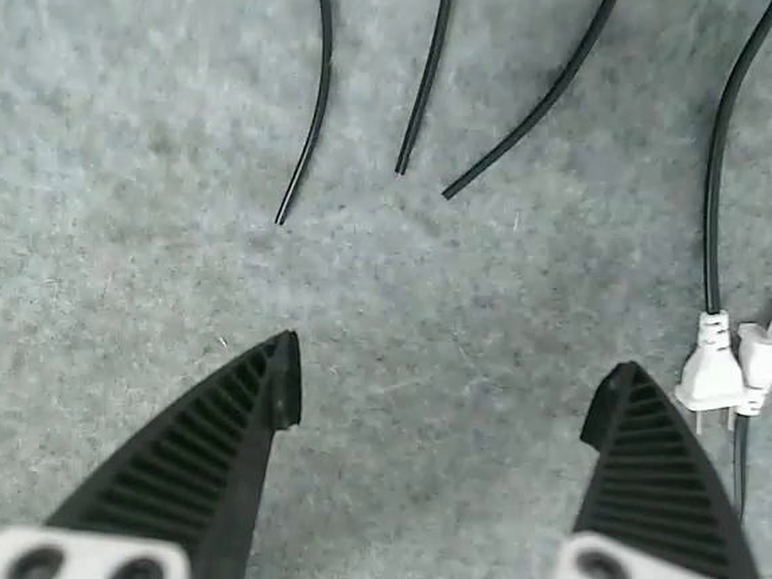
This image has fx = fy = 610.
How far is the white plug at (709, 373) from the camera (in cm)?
24.8
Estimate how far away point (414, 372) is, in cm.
24.3
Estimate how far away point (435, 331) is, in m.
0.238
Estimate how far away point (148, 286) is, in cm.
23.0
